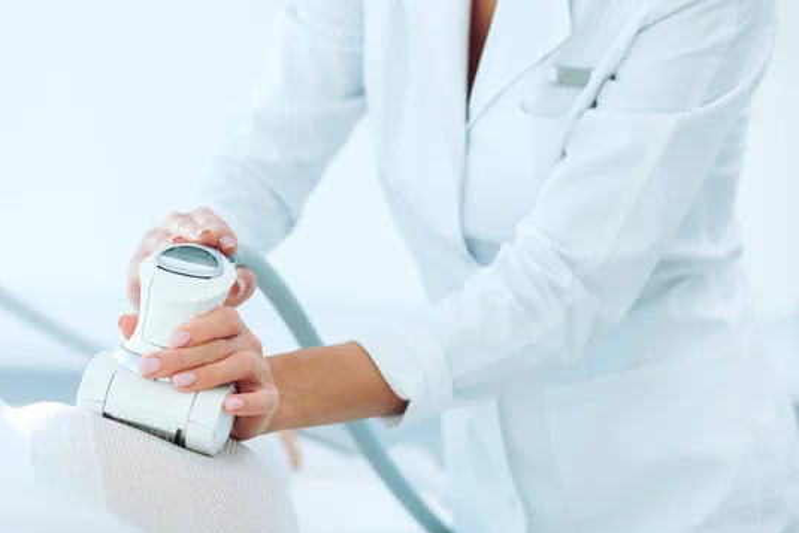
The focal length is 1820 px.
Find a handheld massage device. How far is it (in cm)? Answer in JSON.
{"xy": [159, 318], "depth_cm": 128.1}
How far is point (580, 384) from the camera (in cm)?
163.9
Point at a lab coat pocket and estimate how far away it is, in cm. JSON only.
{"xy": [654, 450], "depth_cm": 161.7}
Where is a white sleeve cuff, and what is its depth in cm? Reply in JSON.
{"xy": [411, 371], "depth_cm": 144.4}
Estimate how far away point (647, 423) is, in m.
1.618
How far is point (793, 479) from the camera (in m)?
1.637
